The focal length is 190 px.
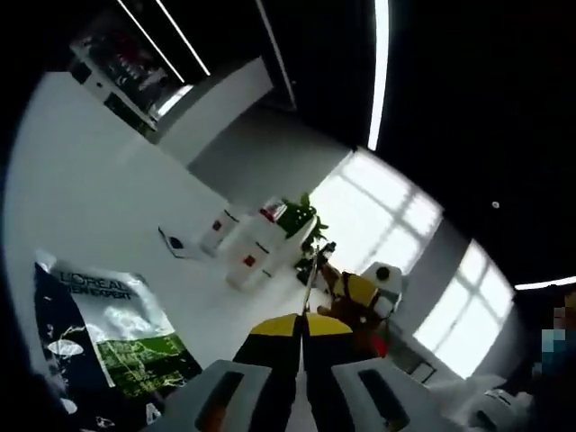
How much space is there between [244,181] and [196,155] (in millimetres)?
880

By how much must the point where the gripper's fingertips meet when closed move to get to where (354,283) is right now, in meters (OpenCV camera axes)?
(0.065, 0.011, 0.070)

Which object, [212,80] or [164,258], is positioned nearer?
[164,258]

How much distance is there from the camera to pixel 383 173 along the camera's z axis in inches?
99.13

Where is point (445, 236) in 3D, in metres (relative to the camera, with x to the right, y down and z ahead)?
(2.088, 0.129, 2.069)

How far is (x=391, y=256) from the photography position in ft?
7.27

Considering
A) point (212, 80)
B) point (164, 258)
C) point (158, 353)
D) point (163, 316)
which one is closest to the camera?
point (158, 353)

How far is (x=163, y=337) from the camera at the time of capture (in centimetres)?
10.0

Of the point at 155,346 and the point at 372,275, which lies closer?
the point at 155,346

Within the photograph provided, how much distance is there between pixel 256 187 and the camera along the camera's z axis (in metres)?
2.80

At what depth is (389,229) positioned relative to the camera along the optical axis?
230.6 centimetres

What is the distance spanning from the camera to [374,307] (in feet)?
0.69

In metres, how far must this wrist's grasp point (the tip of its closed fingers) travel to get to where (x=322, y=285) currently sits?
0.96

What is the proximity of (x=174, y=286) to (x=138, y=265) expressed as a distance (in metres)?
0.05

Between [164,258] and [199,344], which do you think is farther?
[164,258]

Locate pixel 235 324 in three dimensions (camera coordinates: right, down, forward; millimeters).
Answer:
(-75, 119, 204)

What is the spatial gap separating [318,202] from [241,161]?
1496 mm

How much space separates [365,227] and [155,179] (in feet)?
7.75

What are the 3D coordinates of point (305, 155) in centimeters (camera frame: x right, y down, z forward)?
(13.8, -110.6, 280.0)

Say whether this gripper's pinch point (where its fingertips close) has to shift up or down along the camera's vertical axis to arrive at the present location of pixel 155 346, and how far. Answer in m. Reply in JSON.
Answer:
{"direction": "down", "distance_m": 0.033}

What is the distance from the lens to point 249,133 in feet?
10.34

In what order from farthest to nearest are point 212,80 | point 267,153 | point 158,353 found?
point 267,153 > point 212,80 > point 158,353

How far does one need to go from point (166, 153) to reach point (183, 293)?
2.71m

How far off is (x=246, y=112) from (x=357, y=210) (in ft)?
9.79

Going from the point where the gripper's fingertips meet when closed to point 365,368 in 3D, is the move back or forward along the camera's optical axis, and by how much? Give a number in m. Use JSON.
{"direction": "back", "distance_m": 0.071}

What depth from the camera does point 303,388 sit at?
0.542 ft

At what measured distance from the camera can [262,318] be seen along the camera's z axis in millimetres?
273
